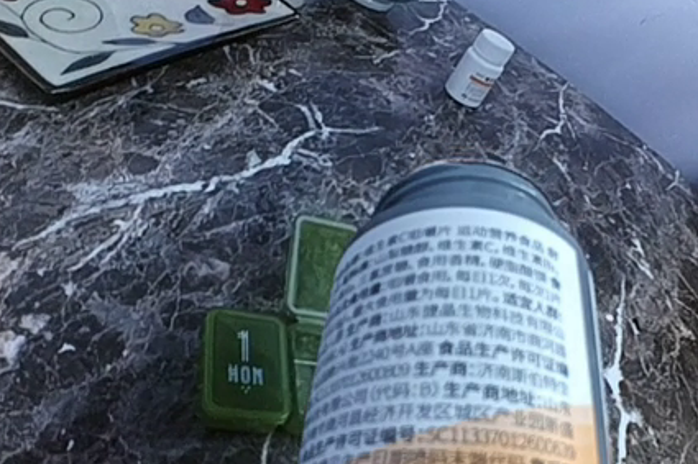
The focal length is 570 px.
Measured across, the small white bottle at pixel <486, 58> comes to 30 millimetres.
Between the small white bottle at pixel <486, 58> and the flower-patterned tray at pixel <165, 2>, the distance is 235 millimetres.
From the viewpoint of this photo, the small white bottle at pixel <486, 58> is 406 millimetres away.
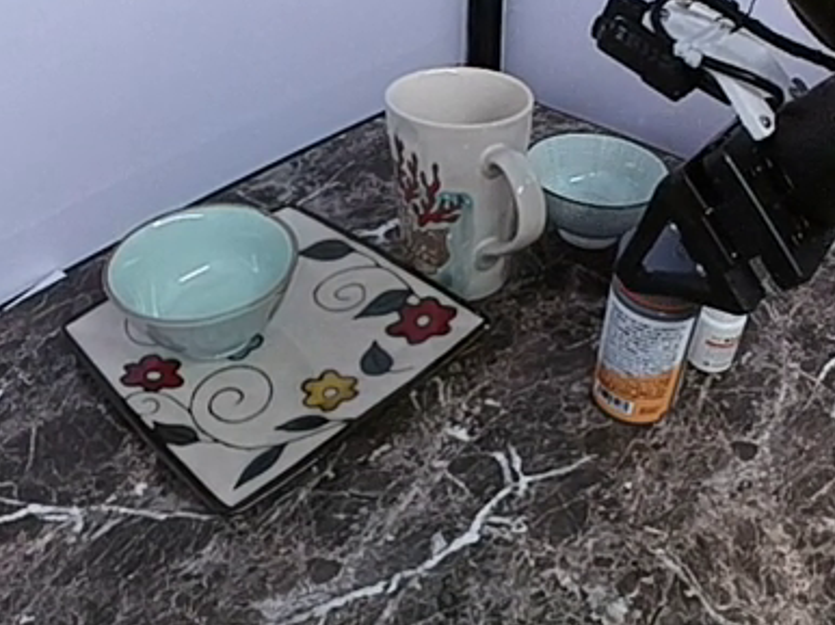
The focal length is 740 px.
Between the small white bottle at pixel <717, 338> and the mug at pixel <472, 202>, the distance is 173 millimetres.
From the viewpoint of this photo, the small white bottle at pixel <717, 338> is 424 millimetres away.
